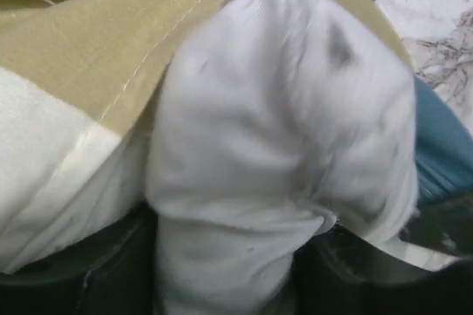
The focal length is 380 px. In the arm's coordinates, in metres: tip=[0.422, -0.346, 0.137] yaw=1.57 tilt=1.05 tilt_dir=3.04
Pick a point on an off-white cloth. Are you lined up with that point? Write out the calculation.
Off-white cloth: pixel (284, 130)
Spot straight below the gripper: (230, 197)
Error right in the picture: about 0.002 m
Error up in the picture: about 0.012 m
Picture right, in the arm's axes = (cos(yaw), sin(yaw)) = (cos(1.57), sin(1.57)) = (0.001, 1.000)
Picture up, in the arm's axes = (-sin(yaw), cos(yaw)) = (-1.000, 0.001)
Move = error right * picture right + error up * picture up = 0.002 * (0.001, 1.000) + 0.012 * (-1.000, 0.001) = (-0.012, 0.002) m
Target = tip + move = (0.422, -0.346) + (-0.012, 0.002) = (0.410, -0.344) m
Distance to move = sqrt((-0.012)^2 + 0.002^2) = 0.012 m
Lined up (within 0.02 m)? 0.012 < 0.02, so yes
